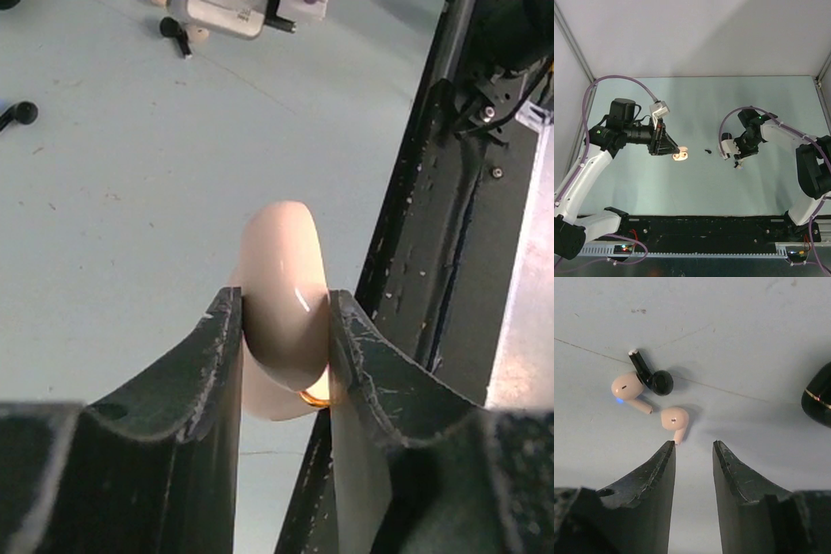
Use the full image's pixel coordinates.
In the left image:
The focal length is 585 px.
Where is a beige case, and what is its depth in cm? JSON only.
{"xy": [281, 249], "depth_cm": 14.6}
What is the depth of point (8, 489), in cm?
3.3
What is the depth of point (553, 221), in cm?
55.5
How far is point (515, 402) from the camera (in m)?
0.486
